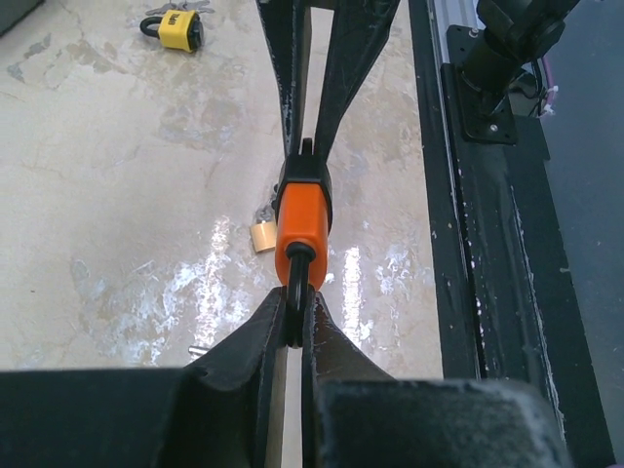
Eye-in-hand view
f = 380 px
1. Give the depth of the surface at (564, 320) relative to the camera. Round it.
38 cm
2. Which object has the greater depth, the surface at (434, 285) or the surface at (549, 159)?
The surface at (549, 159)
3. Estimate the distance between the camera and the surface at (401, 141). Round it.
45 cm
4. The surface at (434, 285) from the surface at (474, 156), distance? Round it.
17 cm
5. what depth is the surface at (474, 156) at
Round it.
45 cm
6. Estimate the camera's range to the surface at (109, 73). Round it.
42 cm
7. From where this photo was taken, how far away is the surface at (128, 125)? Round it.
39 cm
